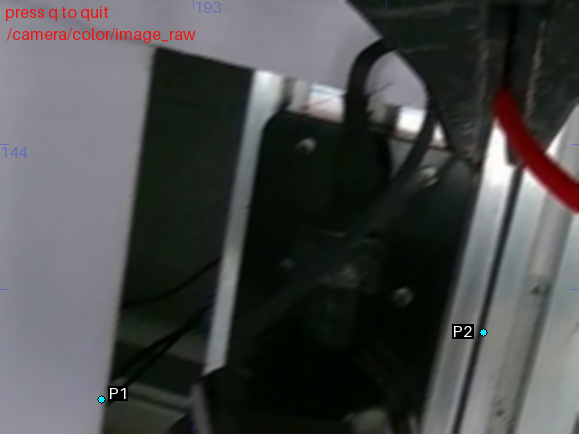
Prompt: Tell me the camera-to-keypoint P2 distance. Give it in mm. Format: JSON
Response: {"estimate_mm": 292}

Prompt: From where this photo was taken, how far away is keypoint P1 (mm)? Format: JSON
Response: {"estimate_mm": 340}

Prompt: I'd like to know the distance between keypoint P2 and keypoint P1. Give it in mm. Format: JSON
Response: {"estimate_mm": 145}

